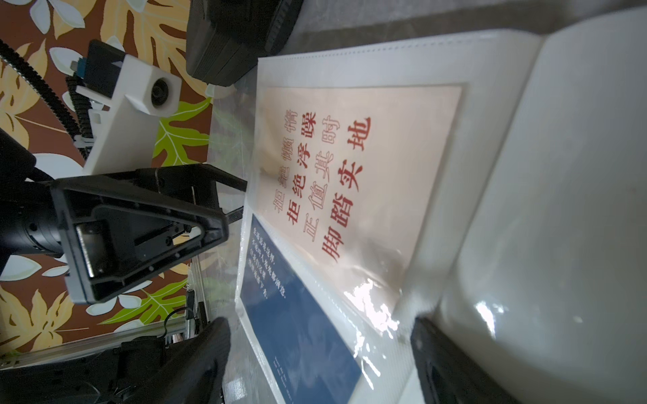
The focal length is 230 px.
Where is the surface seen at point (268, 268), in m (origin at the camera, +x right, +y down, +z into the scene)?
(-0.042, 0.049, 0.178)

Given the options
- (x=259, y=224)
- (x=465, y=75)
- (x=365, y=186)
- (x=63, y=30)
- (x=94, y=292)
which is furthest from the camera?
(x=63, y=30)

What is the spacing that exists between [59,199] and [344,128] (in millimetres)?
140

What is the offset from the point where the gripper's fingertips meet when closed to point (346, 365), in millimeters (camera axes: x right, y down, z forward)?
(11, 25, 17)

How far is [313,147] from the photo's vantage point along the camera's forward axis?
12.3 cm

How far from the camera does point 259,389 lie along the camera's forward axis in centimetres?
21.2

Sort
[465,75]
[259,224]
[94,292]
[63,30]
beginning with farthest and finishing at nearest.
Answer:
[63,30] → [259,224] → [94,292] → [465,75]

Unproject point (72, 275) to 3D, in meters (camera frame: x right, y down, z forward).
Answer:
(-0.128, 0.036, 0.116)

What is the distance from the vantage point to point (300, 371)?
14.8cm

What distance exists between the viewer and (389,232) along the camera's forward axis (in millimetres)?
86

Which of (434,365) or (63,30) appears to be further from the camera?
(63,30)

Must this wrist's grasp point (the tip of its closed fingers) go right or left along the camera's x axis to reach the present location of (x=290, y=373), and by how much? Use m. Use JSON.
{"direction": "left", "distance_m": 0.023}

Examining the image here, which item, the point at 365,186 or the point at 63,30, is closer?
the point at 365,186

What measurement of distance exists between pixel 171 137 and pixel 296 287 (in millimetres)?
532

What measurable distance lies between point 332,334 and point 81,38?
0.599 m

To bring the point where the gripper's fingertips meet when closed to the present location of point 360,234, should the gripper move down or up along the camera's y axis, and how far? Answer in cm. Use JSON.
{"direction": "up", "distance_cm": 3.7}

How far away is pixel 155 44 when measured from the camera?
44.5 centimetres

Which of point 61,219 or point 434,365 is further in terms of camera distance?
point 61,219

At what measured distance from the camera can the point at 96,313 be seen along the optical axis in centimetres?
54.4

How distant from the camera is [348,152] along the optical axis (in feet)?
0.333

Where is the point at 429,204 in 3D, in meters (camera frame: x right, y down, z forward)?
(0.035, 0.001, 0.074)

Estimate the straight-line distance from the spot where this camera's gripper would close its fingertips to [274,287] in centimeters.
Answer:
8.6

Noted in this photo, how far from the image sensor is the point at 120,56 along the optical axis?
0.158 meters

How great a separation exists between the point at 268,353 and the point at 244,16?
259 millimetres

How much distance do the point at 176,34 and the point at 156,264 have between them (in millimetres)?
512

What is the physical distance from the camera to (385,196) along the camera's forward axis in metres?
0.087

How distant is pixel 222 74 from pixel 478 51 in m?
0.266
